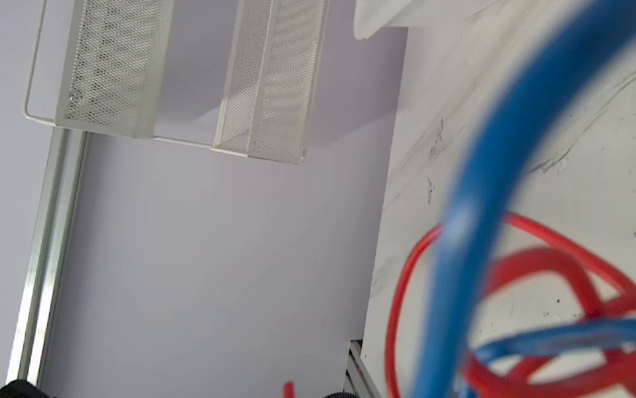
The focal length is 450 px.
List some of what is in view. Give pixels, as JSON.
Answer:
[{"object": "blue cable", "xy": [487, 135]}]

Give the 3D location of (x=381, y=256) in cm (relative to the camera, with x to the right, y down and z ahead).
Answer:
(9.1, 7.3, 62.3)

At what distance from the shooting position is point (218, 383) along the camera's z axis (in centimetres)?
69.8

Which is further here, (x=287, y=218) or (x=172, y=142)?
(x=287, y=218)

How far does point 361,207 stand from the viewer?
69.7cm

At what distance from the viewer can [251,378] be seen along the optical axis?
2.310ft

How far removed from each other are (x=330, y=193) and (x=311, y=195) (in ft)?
0.092

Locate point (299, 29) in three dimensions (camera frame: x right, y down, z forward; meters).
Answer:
(-0.018, -0.182, 0.524)

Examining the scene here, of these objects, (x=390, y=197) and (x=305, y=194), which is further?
(x=305, y=194)

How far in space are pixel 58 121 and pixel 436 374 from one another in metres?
0.501

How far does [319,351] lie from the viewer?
2.338ft

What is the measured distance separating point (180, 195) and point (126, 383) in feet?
0.772

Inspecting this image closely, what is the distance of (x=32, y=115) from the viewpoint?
635 millimetres

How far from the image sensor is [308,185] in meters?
0.685

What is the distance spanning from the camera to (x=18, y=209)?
2.141ft

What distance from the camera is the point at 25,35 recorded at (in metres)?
0.634

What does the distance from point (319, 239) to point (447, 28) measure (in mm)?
348

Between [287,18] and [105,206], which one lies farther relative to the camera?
[105,206]
